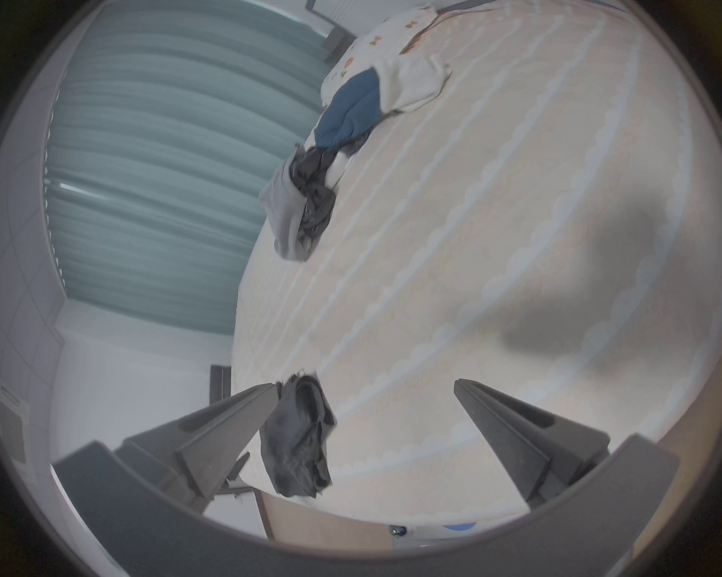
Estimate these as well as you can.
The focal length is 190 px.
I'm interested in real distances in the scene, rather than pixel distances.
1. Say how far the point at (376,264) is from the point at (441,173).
5.3 inches
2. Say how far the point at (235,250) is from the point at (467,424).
77.6 inches
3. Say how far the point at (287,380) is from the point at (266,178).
57.9 inches
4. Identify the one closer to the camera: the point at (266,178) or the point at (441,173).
The point at (441,173)
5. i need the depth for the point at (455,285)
6.3 inches
